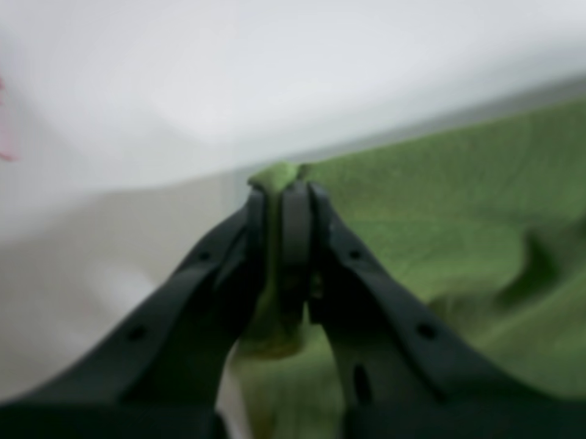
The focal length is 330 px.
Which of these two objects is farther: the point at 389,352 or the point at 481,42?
the point at 481,42

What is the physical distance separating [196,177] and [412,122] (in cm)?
10.7

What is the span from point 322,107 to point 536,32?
0.100 m

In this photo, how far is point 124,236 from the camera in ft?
0.562

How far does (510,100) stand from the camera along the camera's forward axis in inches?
5.97

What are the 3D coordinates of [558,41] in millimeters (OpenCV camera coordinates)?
(118, -79, 149)

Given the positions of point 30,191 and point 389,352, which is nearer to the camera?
point 389,352

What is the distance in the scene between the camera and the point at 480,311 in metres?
0.143

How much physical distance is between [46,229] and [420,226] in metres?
0.191

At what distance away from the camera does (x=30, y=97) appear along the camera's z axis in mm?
170

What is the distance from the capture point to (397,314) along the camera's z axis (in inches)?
2.59

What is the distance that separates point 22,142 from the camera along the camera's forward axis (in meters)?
0.172

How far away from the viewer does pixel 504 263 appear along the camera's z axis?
0.143 metres

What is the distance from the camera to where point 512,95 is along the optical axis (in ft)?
0.498

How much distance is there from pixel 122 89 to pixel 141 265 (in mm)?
90

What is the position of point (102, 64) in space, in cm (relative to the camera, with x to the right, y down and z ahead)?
(-9.6, -7.9, 16.6)

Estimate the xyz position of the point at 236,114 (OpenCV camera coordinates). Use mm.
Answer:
(-28, -51, 161)

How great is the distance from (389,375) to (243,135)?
12.8 cm

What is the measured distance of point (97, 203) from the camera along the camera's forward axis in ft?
0.561

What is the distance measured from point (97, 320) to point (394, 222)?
0.533 feet
